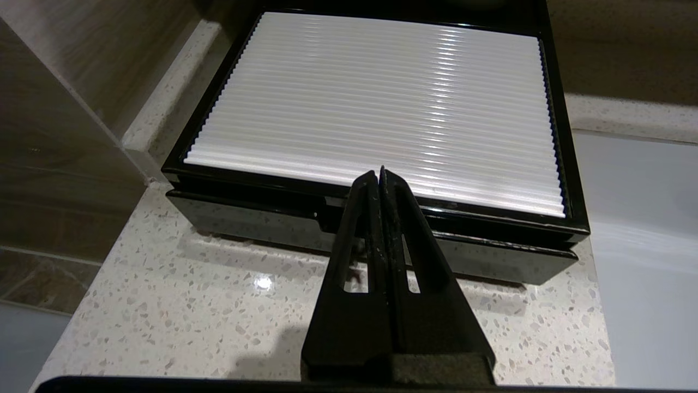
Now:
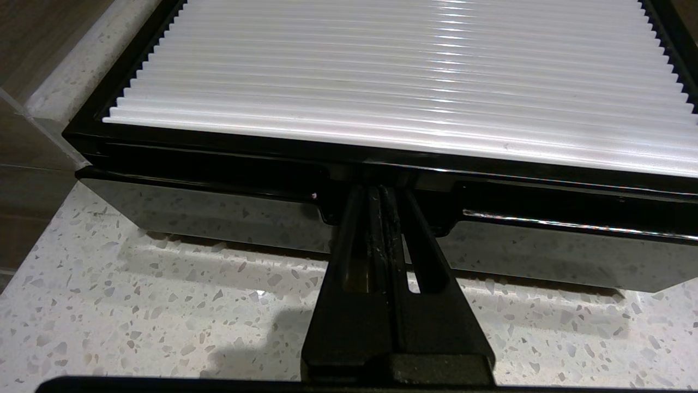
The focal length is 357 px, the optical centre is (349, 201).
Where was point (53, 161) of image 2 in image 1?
[128, 175]
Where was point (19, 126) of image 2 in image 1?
[114, 153]
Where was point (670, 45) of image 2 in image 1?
[554, 121]
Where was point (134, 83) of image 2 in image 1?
[201, 134]
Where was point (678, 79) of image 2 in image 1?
[554, 147]
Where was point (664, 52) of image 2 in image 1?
[550, 126]
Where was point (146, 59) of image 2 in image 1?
[208, 117]
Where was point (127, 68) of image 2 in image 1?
[196, 123]
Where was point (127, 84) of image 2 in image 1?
[197, 135]
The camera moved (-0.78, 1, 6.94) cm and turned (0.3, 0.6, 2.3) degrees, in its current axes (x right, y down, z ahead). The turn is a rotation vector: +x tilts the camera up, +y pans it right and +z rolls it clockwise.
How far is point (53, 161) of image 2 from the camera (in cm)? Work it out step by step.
Same point in image 1: (128, 175)
Lens distortion: small
With the camera's turn undone = (128, 175) rotated by (-0.3, -0.6, -2.3) degrees = (122, 186)
Parallax in x = 122 − 53 = 69 px
Pixels from centre = 122 − 349 = -227 px
Depth = (focal length × move right − pixels from centre × move ahead) / parallax = (357 × (-0.78) − (-227) × 6.94) / 69 = (-278.46 − (-1575.38)) / 69 = 1296.92 / 69 = 18.8 cm
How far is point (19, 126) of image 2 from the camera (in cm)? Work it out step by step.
Same point in image 1: (114, 153)
Lens distortion: small
With the camera's turn undone = (114, 153) rotated by (-0.3, -0.6, -2.3) degrees = (107, 164)
Parallax in x = 107 − 19 = 88 px
Pixels from centre = 107 − 349 = -242 px
Depth = (focal length × move right − pixels from centre × move ahead) / parallax = (357 × (-0.78) − (-242) × 6.94) / 88 = (-278.46 − (-1679.48)) / 88 = 1401.02 / 88 = 15.9 cm
